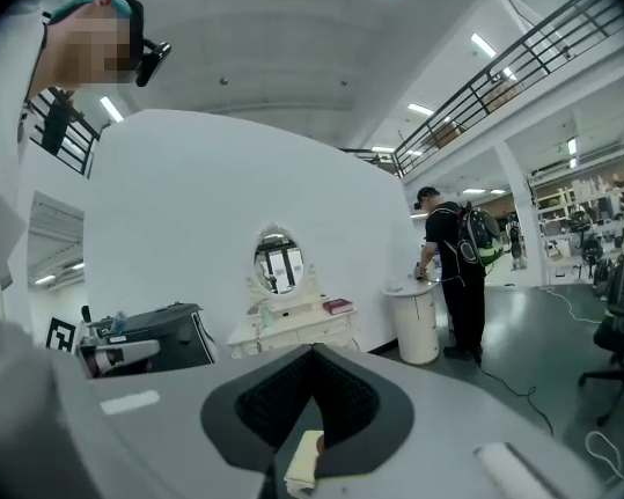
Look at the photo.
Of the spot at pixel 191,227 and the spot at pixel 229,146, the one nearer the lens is the spot at pixel 191,227.
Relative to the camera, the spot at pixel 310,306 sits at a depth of 1.48 m.
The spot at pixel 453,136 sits 2.65 m from the camera.
